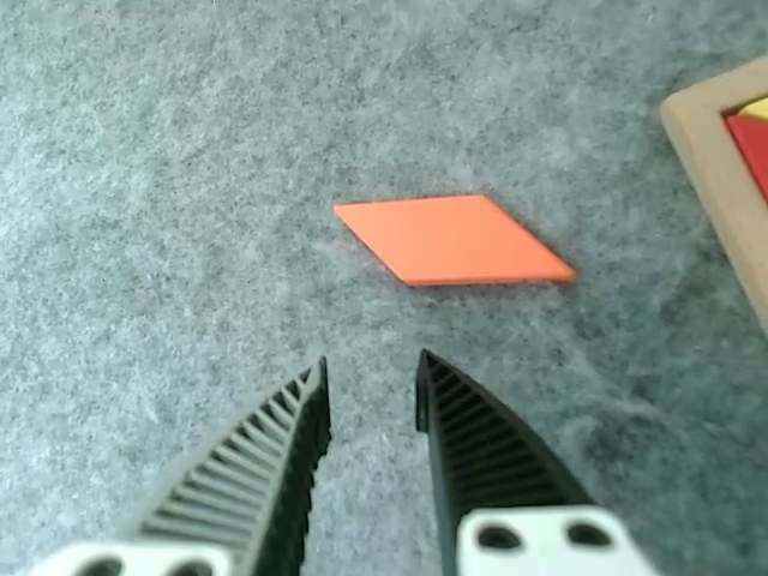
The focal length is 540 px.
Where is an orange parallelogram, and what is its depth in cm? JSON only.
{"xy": [454, 241], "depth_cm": 14.9}
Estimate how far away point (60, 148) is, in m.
0.219
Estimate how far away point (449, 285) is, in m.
0.155
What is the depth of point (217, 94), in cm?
19.7
